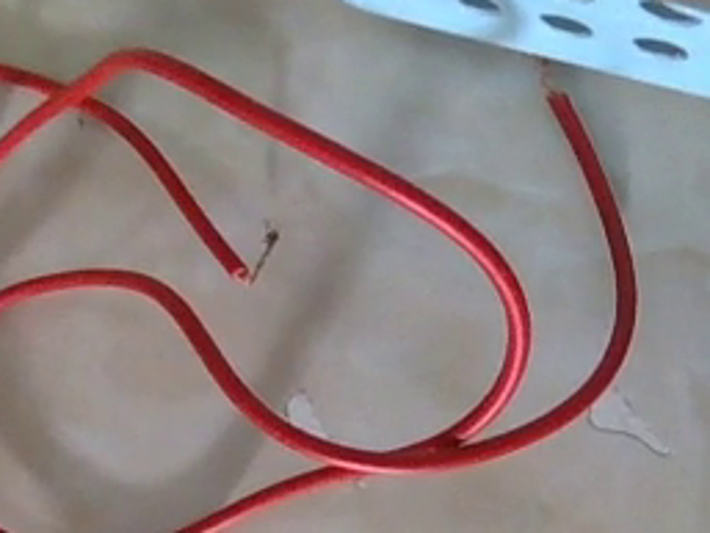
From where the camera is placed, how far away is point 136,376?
0.642 feet

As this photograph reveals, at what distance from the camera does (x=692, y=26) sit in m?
0.151

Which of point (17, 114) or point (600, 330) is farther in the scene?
point (17, 114)

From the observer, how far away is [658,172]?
0.611 feet

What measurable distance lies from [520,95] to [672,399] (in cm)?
5.9

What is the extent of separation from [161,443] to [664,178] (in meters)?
0.099

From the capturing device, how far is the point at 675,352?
0.180 m

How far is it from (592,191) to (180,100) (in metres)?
0.077

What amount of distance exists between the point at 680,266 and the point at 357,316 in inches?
2.19

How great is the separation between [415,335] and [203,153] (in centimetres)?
5.2

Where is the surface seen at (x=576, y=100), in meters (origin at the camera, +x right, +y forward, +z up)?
(0.039, 0.191, 0.029)

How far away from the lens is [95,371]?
19.7 cm

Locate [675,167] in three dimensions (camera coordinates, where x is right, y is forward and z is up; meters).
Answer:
(0.055, 0.186, 0.017)

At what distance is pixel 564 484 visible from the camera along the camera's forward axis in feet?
0.589

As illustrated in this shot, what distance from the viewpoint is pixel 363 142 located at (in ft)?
0.644

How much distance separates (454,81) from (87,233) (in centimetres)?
7.3

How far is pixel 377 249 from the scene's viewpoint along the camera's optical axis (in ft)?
0.631

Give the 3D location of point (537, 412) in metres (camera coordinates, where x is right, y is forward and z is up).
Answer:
(0.031, 0.182, -0.025)

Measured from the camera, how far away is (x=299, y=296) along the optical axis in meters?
0.193
